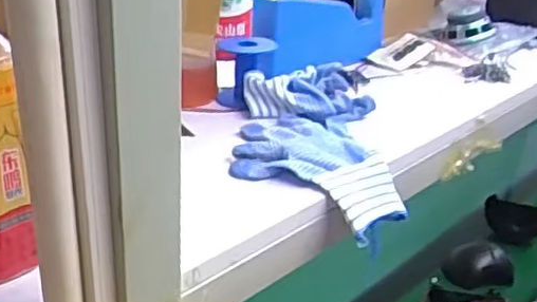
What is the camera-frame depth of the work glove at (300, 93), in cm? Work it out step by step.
Edge pixels: (243, 98), (373, 99)
True span across the line of sight ≈ 13.2 cm
Span in pixels = sqrt((373 - 243)^2 + (99 - 98)^2) = 130 px
Focal length ≈ 670 px
Distance from the camera = focal length * true span / span in pixels = 670 * 13.2 / 130 = 68.0 cm
